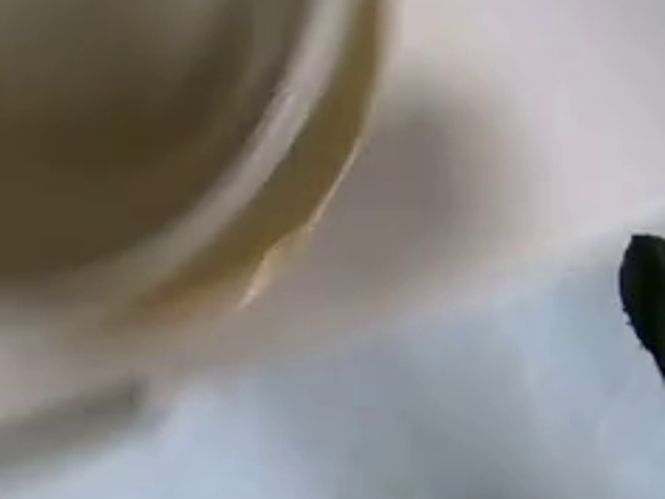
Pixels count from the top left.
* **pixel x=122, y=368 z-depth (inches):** 9.4
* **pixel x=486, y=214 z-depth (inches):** 8.1
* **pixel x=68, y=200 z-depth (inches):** 9.2
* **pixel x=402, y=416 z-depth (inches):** 25.3
